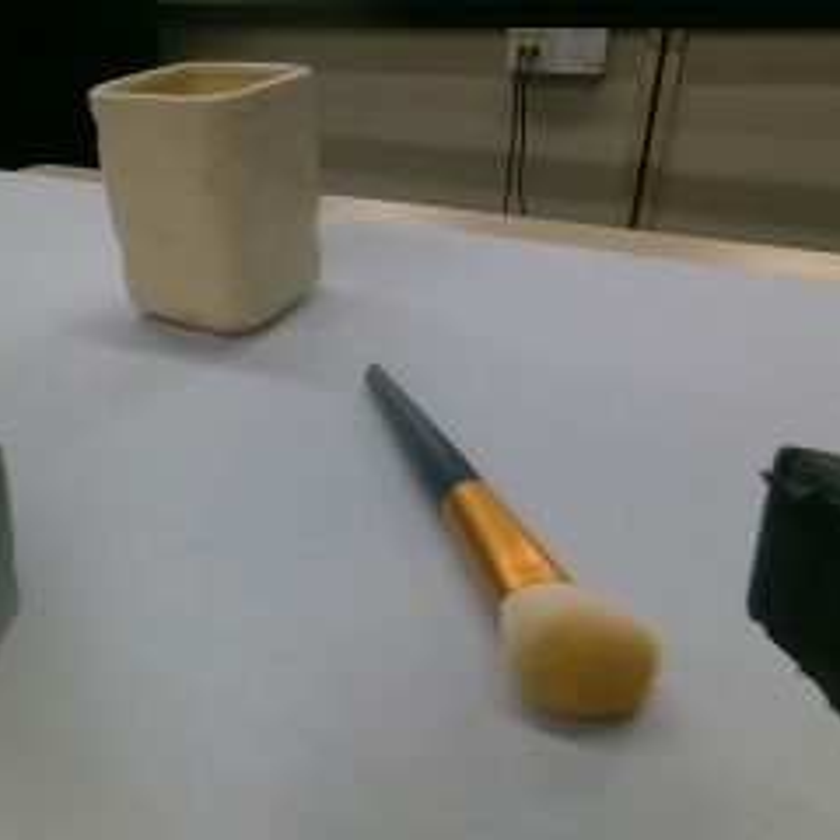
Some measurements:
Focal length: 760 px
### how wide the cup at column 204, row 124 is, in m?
0.095 meters.

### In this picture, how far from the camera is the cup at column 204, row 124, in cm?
30.3 centimeters.

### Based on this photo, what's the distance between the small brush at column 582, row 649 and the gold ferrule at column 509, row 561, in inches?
1.4 inches.

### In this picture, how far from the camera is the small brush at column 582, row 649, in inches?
6.9 inches.

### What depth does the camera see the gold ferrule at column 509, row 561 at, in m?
0.205 meters.

